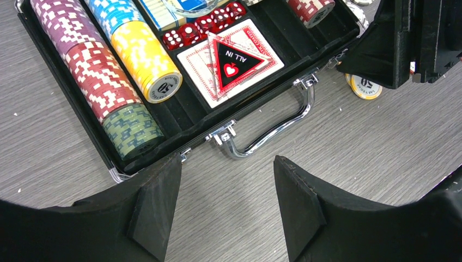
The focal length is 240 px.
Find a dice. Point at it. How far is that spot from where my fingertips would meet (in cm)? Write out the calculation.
Where the fingertips would meet: at (225, 160), depth ≈ 14.9 cm
Dice: at (172, 39), depth ≈ 23.3 cm
Ahead = object depth - fingertip depth = 23.3 - 14.9 = 8.4 cm
Right of the fingertips ≈ -5.5 cm
Down from the fingertips ≈ -10.9 cm
Straight-line distance = √(ahead² + right² + down²) = √(8.4² + (-5.5)² + (-10.9)²) = 14.8 cm
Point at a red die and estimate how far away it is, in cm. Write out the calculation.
Pixel: (188, 31)
Edges: (184, 24), (194, 42)
Span in pixels = √((194 - 184)² + (42 - 24)²) = 21 px
Real span ≈ 2.1 cm
Distance from the camera = focal length × real span / span in pixels = 240 × 2.1 / 21 = 24.0 cm
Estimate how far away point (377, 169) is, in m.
0.257
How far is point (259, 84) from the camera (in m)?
0.231
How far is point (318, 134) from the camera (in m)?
0.258
